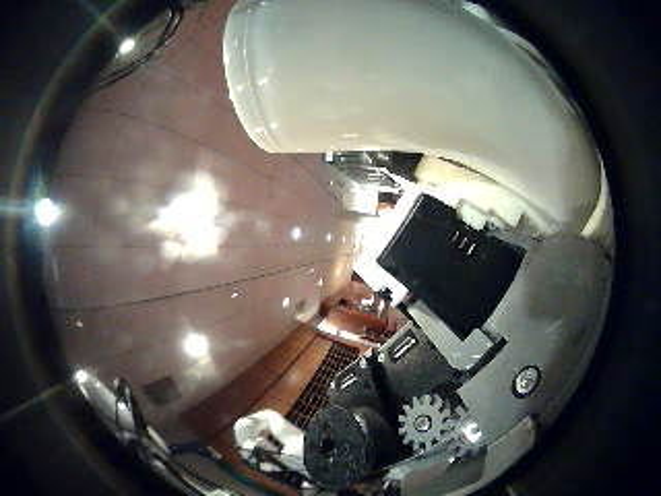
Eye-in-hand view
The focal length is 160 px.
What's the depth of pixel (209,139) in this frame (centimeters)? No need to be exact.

Roughly 148 cm from the viewpoint.

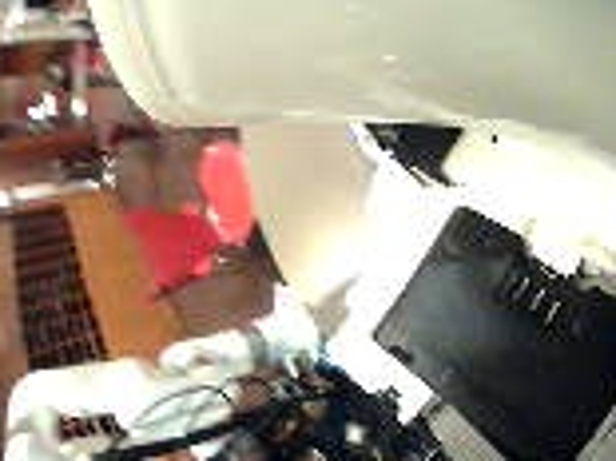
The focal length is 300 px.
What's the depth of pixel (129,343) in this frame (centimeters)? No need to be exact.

Roughly 282 cm from the viewpoint.

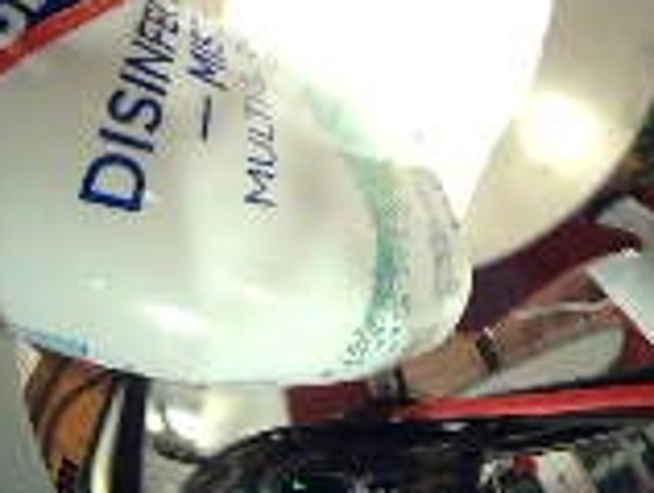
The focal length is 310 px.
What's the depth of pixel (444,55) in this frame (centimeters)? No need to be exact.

Roughly 26 cm from the viewpoint.

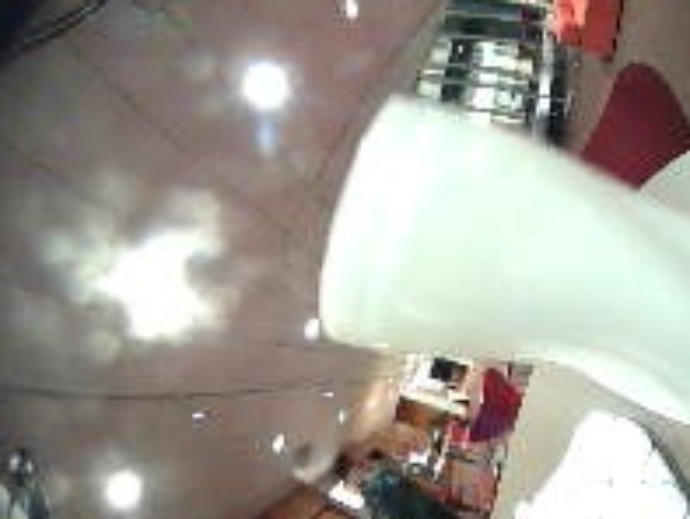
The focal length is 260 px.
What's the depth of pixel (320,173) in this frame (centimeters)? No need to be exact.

Roughly 344 cm from the viewpoint.

